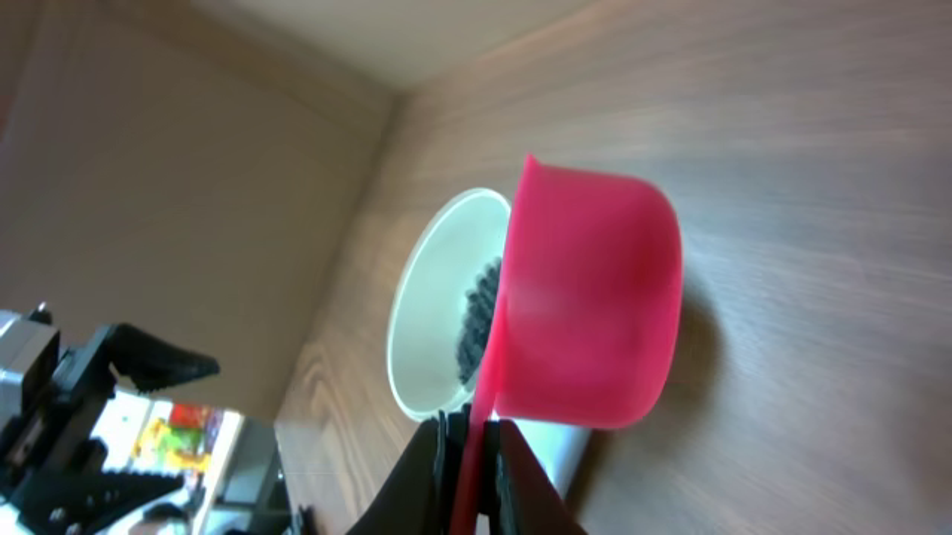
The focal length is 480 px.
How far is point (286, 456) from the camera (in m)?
0.913
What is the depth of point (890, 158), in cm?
23.2
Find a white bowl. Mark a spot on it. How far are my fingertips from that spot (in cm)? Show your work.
Where the fingertips would meet: at (470, 443), depth ≈ 9.5 cm
White bowl: at (461, 244), depth ≈ 41.0 cm
Ahead = object depth - fingertip depth = 41.0 - 9.5 = 31.5 cm
Right of the fingertips ≈ -0.8 cm
Down from the fingertips ≈ -5.3 cm
Distance = √(ahead² + right² + down²) = √(31.5² + (-0.8)² + (-5.3)²) = 32.0 cm
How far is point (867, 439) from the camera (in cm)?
20.5
